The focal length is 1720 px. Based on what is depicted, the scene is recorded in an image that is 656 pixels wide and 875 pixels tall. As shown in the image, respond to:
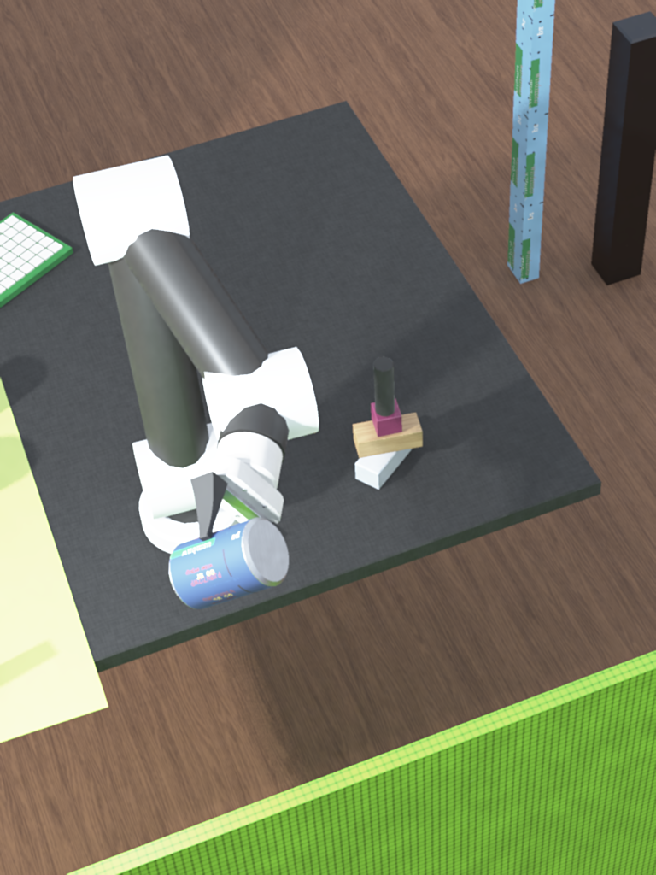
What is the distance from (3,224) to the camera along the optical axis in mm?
2590

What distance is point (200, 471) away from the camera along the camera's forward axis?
2107 millimetres

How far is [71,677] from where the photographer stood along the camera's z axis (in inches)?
81.48

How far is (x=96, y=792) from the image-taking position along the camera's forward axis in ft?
9.656

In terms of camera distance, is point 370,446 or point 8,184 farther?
point 8,184

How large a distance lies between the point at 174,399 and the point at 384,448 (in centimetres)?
32.0

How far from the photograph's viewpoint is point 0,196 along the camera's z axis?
3.983 m

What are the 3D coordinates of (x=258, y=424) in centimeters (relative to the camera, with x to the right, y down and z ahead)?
(-7.6, -1.4, 188.0)

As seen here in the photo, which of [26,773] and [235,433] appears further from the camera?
[26,773]

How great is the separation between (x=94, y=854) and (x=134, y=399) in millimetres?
909

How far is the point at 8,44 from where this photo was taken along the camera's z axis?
4371mm

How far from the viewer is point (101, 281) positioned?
2523mm

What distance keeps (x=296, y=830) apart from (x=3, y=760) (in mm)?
1271

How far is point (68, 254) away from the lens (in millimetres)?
2556

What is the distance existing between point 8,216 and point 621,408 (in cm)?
140.0

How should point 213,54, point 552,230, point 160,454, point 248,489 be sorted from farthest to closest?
point 213,54
point 552,230
point 160,454
point 248,489

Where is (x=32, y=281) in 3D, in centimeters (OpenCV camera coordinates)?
(-43.4, -22.9, 252.0)
